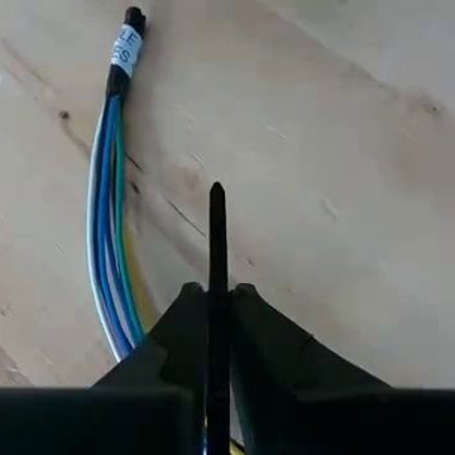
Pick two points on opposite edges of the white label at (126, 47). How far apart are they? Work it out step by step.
True size ≈ 1.6 cm
Endpoints: (120, 66), (133, 29)
Apparent size = √((133 - 120)² + (66 - 29)²) = 39 px
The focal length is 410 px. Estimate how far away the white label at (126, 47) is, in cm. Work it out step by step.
Distance from the camera = focal length · true size / apparent size = 410 · 1.6 / 39 = 16.8 cm
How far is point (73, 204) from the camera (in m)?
0.171
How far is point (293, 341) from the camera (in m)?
0.071
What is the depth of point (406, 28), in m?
0.145
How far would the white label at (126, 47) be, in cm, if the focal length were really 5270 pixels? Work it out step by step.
Distance from the camera = focal length · true size / apparent size = 5270 · 1.6 / 39 = 216.2 cm
